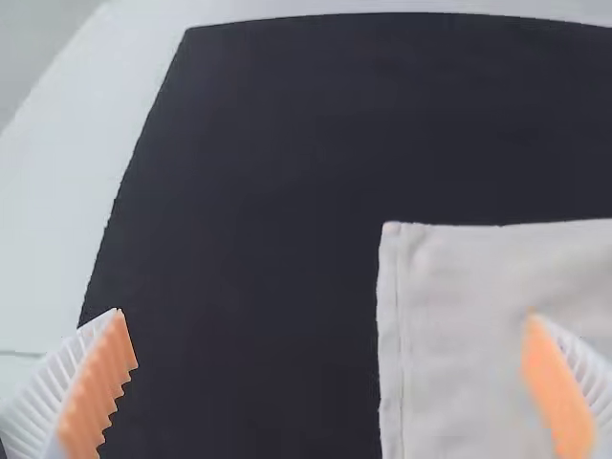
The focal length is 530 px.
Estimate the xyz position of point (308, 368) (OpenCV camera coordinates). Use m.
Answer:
(-0.014, 0.084, 0.335)

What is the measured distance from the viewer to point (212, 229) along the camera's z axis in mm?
421

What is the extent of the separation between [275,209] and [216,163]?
0.088 meters

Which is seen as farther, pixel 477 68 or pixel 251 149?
pixel 477 68

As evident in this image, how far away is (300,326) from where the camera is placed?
1.172 ft

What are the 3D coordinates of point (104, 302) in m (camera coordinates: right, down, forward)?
(-0.175, 0.050, 0.376)

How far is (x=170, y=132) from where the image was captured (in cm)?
51.6

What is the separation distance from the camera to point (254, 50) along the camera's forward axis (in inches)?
24.67

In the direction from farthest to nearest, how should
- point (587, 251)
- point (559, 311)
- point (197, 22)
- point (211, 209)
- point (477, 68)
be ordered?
point (197, 22), point (477, 68), point (211, 209), point (587, 251), point (559, 311)

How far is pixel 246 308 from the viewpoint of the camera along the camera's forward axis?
369mm

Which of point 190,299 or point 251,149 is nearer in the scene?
point 190,299

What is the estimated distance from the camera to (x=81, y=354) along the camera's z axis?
0.104 m

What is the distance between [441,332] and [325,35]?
1.467ft

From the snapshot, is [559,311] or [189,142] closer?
[559,311]

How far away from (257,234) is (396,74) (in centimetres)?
27.4

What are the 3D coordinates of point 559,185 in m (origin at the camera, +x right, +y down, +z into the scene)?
(0.210, -0.048, 0.438)

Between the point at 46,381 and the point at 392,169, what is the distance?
395 mm

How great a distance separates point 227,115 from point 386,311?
28.5 centimetres

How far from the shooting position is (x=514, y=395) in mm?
311

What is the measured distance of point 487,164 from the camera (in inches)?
18.09

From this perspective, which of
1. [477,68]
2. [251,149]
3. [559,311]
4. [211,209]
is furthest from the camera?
[477,68]

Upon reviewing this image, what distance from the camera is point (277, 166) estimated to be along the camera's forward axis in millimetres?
469

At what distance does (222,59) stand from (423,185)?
32.6 centimetres
